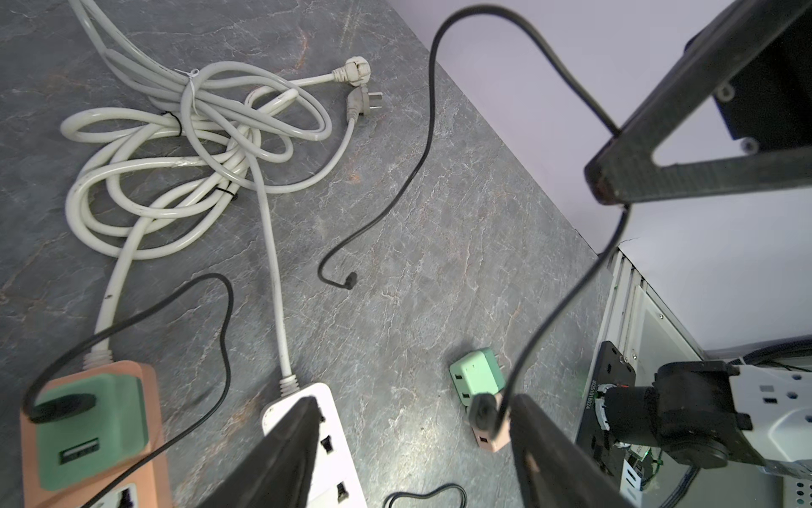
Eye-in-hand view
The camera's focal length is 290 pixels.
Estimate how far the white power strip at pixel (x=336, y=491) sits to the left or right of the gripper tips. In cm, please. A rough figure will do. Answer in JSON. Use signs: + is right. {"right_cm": -5}
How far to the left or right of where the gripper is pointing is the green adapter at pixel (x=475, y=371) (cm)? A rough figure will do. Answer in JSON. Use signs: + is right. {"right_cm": 7}
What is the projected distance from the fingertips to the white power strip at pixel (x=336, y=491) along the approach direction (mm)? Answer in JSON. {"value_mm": 44}
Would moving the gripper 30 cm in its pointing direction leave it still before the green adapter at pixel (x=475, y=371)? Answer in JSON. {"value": false}
